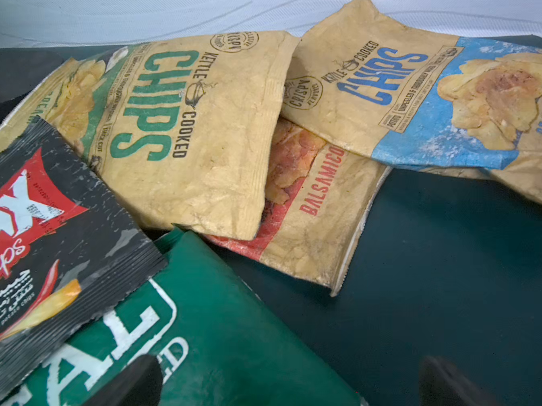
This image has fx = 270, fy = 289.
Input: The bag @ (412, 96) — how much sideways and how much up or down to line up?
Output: 115 mm to the right, then 68 mm up
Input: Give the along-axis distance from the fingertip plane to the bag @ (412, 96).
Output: 211 mm
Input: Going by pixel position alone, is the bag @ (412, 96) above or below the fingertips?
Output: above
